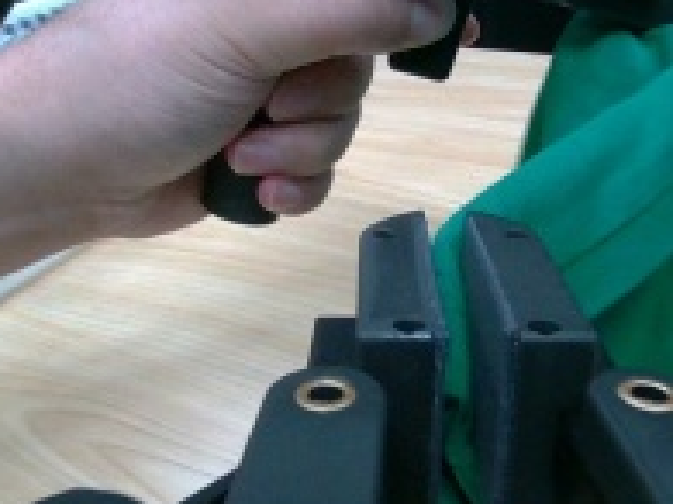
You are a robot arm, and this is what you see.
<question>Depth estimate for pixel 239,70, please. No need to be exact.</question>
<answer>7 inches.</answer>
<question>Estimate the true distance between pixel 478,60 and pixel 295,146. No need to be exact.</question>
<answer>17 inches.</answer>
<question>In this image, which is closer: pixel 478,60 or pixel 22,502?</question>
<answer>Pixel 22,502.</answer>
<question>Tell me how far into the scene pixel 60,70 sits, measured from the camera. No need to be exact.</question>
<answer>7 inches.</answer>
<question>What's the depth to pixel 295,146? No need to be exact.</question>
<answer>8 inches.</answer>
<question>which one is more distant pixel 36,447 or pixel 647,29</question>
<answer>Pixel 36,447.</answer>
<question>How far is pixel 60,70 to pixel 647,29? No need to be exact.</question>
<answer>6 inches.</answer>
